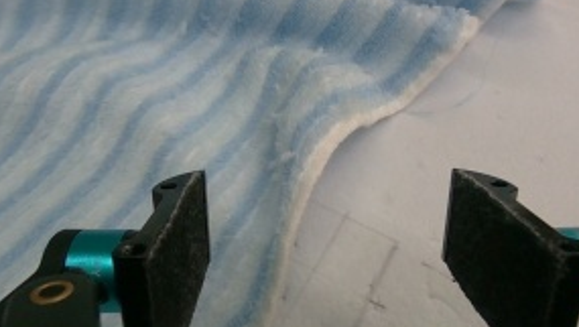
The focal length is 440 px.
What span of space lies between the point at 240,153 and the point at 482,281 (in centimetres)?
10.4

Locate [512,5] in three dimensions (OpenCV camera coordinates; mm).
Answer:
(121, -86, 246)

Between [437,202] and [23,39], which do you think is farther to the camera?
[23,39]

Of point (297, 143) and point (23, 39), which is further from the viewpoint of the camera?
point (23, 39)

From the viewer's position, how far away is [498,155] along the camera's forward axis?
17.7cm

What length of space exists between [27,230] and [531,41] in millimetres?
240

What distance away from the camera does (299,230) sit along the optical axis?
0.494 feet

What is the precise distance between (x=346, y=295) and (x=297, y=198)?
0.034 meters

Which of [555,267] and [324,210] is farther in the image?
[324,210]

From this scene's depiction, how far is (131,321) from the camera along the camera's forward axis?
68 mm

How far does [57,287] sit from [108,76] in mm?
142

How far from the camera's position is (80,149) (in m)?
0.168

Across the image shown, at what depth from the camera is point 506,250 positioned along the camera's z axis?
0.260 feet

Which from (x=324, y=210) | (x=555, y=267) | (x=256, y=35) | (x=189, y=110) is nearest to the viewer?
(x=555, y=267)

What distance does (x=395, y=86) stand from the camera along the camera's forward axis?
0.190 metres

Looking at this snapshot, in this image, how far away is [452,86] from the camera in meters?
0.201

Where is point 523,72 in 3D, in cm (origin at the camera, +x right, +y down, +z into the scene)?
(11.0, -4.3, 21.1)

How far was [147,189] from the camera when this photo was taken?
15.7 centimetres

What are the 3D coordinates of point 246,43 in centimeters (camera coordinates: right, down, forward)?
(-2.0, -5.4, 20.4)

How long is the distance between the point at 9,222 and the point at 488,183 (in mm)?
148

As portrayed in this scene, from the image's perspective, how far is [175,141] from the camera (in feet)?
0.553

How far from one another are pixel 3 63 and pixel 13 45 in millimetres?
18

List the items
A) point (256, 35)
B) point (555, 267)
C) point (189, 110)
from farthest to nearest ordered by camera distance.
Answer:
point (256, 35) → point (189, 110) → point (555, 267)
